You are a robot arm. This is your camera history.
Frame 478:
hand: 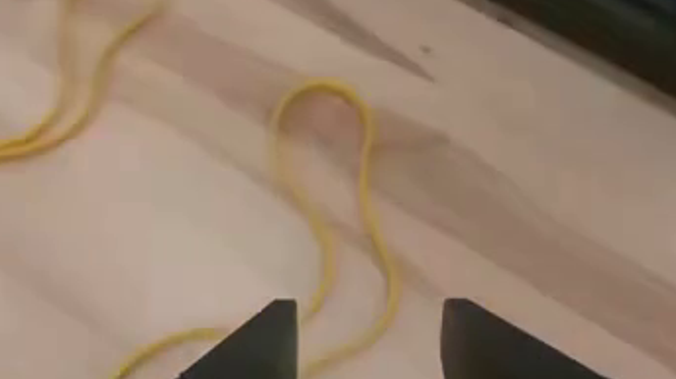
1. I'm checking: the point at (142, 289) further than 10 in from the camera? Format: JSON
{"result": false}
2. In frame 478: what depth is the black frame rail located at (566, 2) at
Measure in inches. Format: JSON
{"result_in": 9.4}
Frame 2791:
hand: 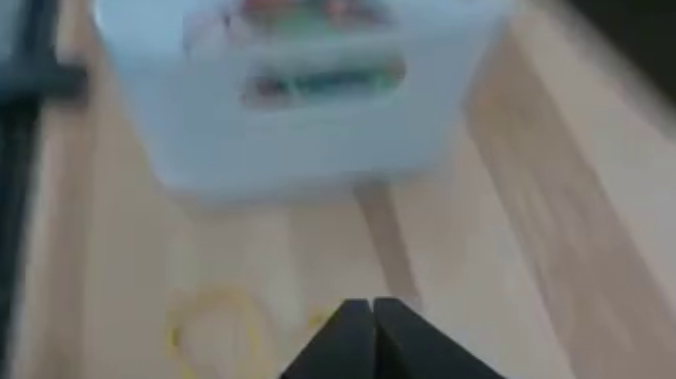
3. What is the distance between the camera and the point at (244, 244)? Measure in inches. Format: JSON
{"result_in": 9.4}
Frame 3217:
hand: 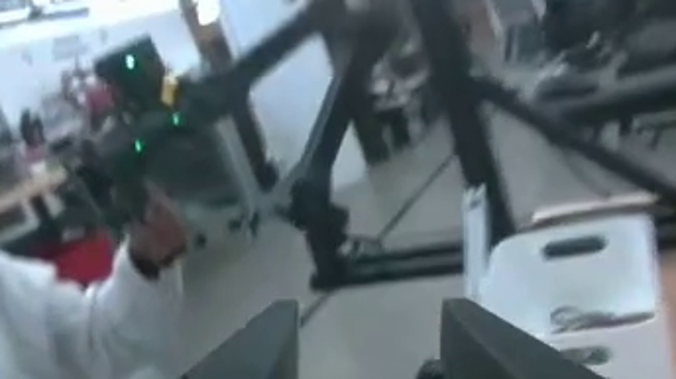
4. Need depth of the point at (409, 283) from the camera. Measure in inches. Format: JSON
{"result_in": 32.9}
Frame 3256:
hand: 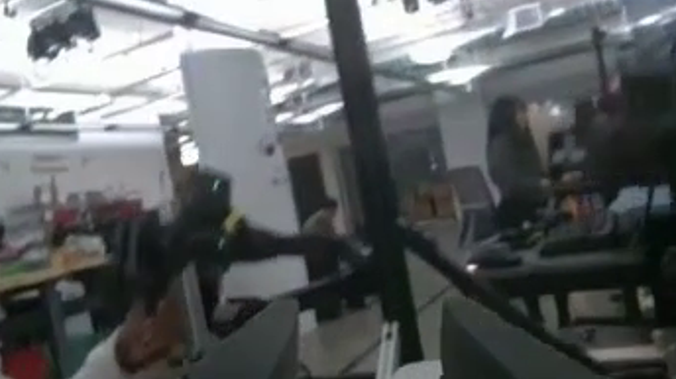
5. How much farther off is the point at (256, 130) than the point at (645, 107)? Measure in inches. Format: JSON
{"result_in": 159.1}
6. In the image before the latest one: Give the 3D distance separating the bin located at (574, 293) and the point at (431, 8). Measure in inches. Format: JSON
{"result_in": 12.9}
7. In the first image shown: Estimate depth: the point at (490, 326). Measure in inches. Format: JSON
{"result_in": 3.7}
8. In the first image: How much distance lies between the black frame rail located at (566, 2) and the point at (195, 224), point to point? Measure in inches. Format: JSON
{"result_in": 6.2}
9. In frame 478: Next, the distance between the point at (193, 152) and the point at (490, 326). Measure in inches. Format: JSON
{"result_in": 5.2}
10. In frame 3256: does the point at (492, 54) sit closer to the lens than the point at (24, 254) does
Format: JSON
{"result": false}
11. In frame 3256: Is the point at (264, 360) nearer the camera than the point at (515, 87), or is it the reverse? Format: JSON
{"result": "point at (264, 360)"}
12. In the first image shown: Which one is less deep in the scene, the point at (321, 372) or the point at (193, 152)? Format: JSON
{"result": "point at (321, 372)"}
